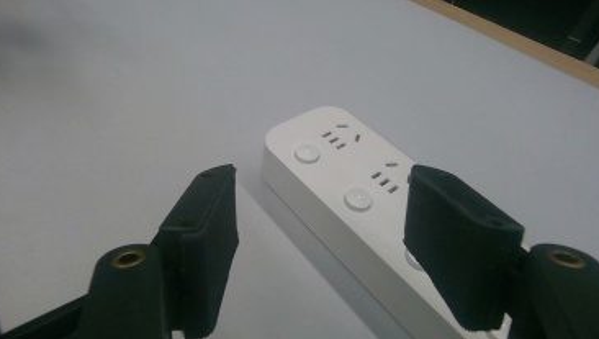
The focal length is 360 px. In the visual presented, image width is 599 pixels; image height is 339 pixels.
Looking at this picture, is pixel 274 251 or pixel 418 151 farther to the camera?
pixel 418 151

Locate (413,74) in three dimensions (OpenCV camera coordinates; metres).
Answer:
(0.109, -0.091, 0.345)

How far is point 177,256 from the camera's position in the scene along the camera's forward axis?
67 millimetres

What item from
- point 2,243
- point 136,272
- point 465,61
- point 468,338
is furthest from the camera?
point 465,61

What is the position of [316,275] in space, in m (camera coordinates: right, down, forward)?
(0.009, 0.057, 0.192)

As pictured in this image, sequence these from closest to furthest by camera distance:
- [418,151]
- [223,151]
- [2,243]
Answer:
[2,243] → [223,151] → [418,151]

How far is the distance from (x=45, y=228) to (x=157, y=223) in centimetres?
6.1

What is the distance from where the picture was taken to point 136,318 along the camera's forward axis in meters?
0.051

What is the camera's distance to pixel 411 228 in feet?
0.320

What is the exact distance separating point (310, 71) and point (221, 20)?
0.423ft

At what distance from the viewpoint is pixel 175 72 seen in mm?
304

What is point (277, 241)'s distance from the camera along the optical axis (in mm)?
203

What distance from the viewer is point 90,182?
214mm

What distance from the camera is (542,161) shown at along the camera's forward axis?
0.915 feet

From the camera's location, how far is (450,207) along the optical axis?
0.080 meters

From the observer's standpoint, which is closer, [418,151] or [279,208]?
[279,208]

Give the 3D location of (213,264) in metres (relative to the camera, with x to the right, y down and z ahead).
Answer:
(-0.018, 0.020, 0.073)

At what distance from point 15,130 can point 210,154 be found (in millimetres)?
137

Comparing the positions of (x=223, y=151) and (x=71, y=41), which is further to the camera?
(x=71, y=41)

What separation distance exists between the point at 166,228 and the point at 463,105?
310 mm

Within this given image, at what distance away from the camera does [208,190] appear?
0.083m

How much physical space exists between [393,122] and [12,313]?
0.886 feet

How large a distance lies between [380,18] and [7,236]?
1.345ft
